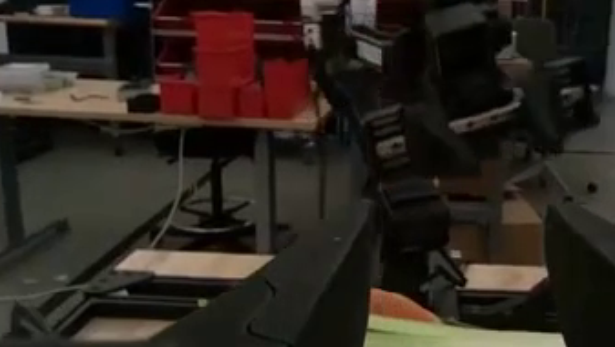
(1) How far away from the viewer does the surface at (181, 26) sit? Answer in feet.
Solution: 13.2
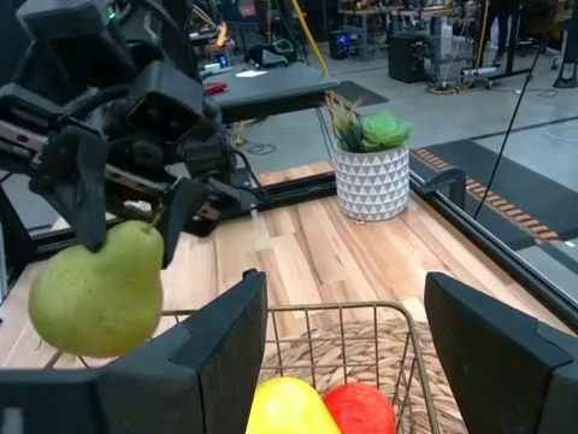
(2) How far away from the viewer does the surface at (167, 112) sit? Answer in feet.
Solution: 1.0
